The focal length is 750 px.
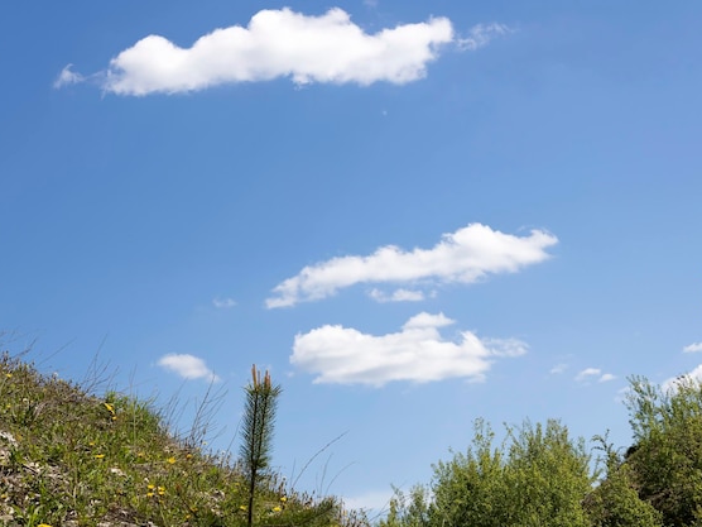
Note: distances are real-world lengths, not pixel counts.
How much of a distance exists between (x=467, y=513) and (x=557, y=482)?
59.6 inches

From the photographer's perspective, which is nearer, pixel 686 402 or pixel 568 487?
pixel 568 487

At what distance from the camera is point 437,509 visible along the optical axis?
38.2 feet

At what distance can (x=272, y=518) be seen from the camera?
18.5 feet

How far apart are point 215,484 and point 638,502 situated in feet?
24.7

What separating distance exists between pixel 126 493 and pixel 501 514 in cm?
604

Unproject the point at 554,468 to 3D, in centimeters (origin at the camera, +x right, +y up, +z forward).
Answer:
(360, -361, 1310)

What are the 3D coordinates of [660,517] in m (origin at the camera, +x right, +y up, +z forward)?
(5.88, -4.81, 14.05)

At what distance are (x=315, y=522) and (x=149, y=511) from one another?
312 cm

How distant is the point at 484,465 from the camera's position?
1183 centimetres

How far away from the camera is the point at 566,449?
1729 cm

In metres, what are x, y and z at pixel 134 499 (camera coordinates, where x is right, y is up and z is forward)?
(-2.35, -2.57, 8.14)

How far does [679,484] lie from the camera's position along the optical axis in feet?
49.7

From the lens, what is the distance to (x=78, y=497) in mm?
7683

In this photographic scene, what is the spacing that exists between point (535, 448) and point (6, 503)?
11496 mm

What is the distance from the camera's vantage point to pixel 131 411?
12.4m

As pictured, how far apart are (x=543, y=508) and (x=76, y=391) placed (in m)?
7.85

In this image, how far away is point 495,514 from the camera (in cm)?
1167

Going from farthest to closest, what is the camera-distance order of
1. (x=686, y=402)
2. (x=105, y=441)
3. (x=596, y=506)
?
(x=686, y=402), (x=596, y=506), (x=105, y=441)

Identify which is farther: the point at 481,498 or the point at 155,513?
the point at 481,498

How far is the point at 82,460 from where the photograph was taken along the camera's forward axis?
885 centimetres

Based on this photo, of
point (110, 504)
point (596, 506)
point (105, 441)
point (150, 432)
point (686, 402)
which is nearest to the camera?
point (110, 504)
